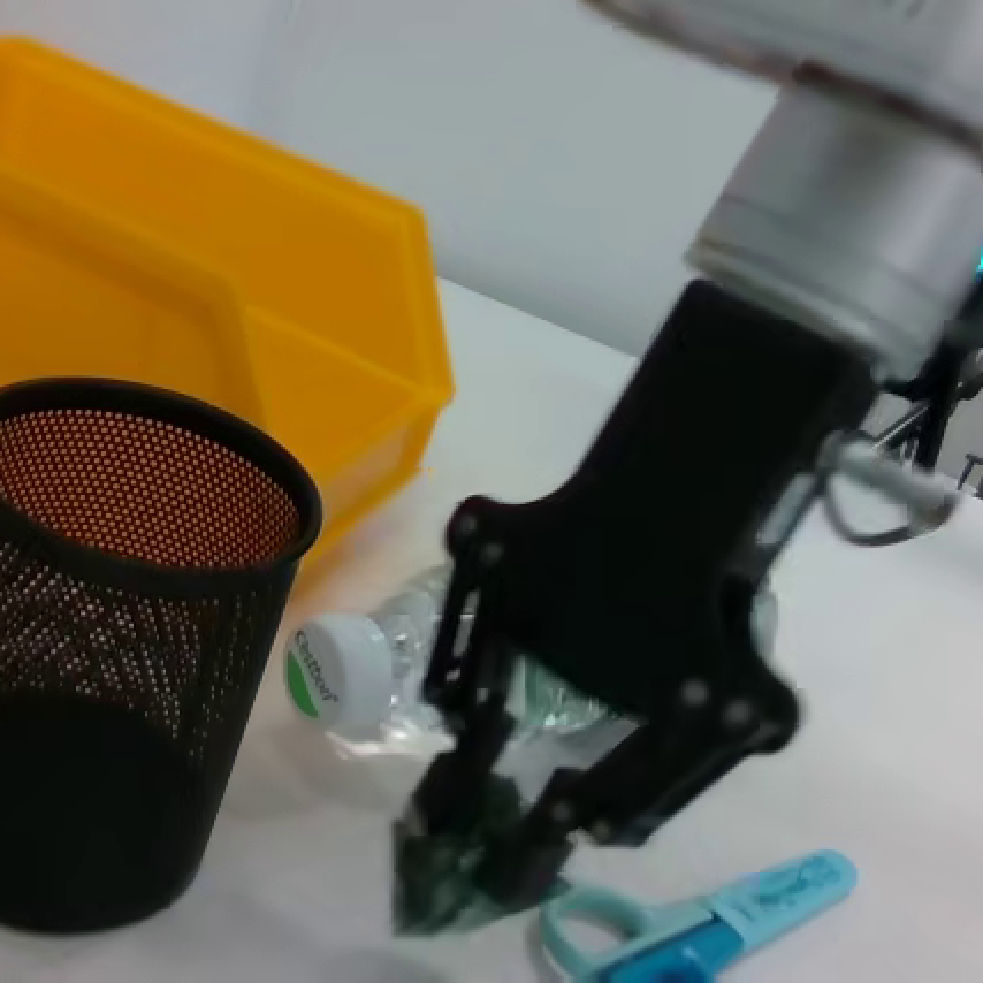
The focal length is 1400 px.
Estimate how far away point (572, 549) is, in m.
0.288
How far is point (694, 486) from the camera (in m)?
0.275
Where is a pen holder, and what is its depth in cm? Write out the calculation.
Location: (132, 528)
Edges: (62, 931), (153, 390)
Size in pixels = sqrt((153 - 62)^2 + (931 - 390)^2) = 549 px
Real size: about 12.7 cm
Depth = focal length * real size / size in pixels = 1400 * 12.7 / 549 = 32.4 cm
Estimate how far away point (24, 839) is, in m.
0.310
